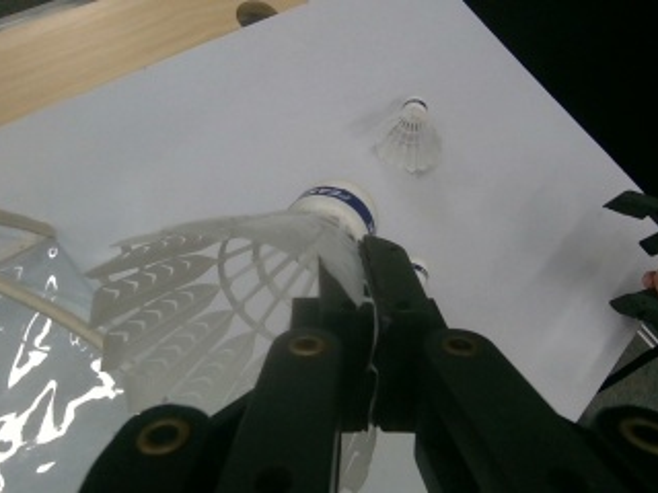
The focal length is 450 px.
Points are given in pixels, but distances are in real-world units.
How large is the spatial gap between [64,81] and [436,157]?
36.0 centimetres

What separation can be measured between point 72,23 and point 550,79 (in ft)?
1.893

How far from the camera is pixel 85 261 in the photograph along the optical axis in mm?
326

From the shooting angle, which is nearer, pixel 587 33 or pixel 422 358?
pixel 422 358

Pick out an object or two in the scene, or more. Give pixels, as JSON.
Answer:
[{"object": "feather skirt", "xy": [231, 278]}]

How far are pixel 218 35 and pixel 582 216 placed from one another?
443mm

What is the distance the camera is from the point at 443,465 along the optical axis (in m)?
0.067

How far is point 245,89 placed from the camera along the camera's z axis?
0.421 meters

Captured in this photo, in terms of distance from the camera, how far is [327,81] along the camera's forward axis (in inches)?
17.98

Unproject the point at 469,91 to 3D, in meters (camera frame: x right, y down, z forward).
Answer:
(0.161, -0.178, 0.516)

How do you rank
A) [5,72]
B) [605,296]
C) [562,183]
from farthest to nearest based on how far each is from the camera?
1. [562,183]
2. [605,296]
3. [5,72]

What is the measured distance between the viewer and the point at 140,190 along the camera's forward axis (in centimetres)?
35.7

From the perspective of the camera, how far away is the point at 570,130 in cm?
54.7

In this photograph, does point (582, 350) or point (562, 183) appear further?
point (562, 183)

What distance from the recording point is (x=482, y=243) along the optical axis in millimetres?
450

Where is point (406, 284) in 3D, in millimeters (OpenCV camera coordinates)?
(16, 8, 92)

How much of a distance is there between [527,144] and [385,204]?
208 mm

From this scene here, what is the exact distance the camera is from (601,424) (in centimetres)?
5.8
